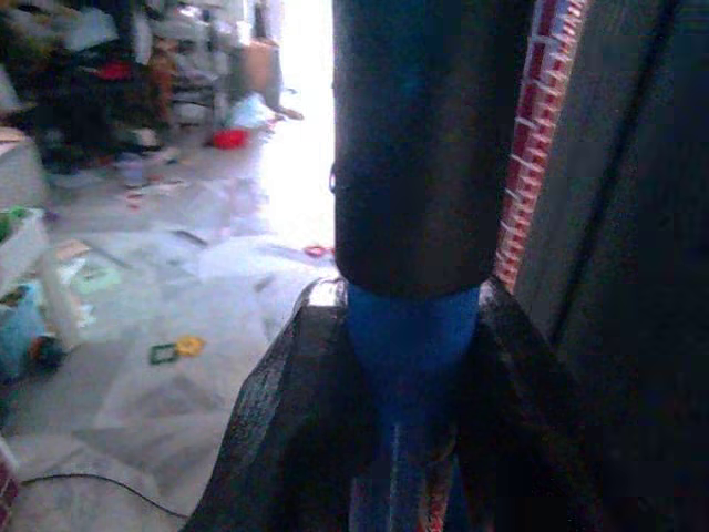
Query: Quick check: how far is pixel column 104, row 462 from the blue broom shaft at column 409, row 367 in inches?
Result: 42.3 inches.
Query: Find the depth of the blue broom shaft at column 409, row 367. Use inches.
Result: 2.5 inches.
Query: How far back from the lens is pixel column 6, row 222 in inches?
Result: 38.5 inches.
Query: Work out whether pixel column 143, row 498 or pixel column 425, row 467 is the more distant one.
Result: Pixel column 143, row 498.
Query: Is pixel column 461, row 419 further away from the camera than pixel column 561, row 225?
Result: No.
